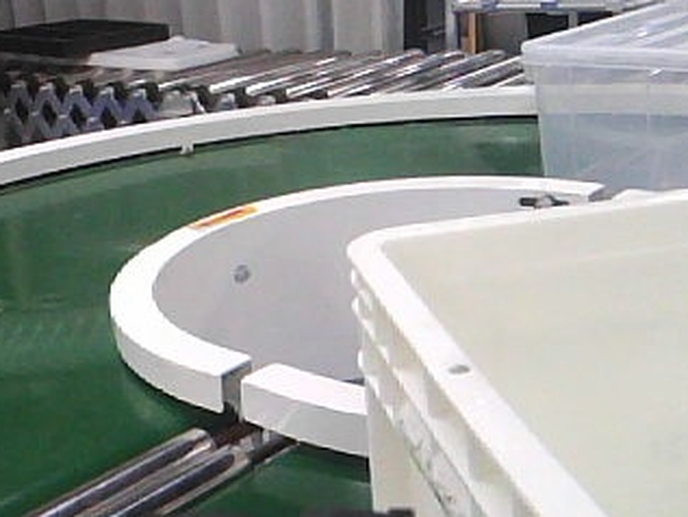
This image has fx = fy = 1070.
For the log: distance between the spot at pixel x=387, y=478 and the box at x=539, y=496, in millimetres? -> 194
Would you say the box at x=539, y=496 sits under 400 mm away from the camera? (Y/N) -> Y
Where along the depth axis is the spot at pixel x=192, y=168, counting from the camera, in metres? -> 1.56
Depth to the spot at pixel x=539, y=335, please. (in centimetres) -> 46
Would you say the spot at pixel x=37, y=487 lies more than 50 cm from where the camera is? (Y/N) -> Y
